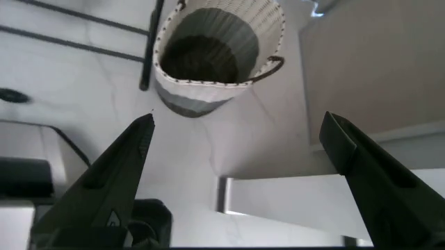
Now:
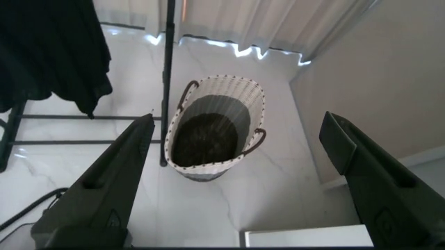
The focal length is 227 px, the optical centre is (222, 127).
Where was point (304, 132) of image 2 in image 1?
[303, 89]
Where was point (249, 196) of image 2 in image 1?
[235, 143]
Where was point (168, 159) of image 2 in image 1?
[156, 64]
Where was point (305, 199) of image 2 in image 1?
[292, 157]
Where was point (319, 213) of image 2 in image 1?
[302, 173]
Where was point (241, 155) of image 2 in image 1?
[249, 82]
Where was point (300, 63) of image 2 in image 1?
[313, 13]
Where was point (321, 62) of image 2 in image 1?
[343, 11]
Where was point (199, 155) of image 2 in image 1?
hidden
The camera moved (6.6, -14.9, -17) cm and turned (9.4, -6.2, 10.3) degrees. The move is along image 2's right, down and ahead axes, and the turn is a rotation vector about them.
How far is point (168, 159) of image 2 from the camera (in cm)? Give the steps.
In image 1: (156, 64)
Lens distortion: small
Without the rotation = (156, 64) rotated by (-9.4, 6.2, -10.3) degrees = (177, 114)
Disparity in y = 114 − 159 = -45 px
Pixels from centre = 114 − 127 = -13 px
Depth = (focal length × move down − pixels from centre × move ahead) ÷ disparity = (227 × (-14.9) − (-13) × (-17)) ÷ (-45) = (-3382.3 − 221) ÷ (-45) = -3603.3 ÷ (-45) = 80.1 cm
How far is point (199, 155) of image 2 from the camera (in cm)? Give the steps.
In image 1: hidden, so can't triangulate
Depth by eye ≈ 125.7 cm
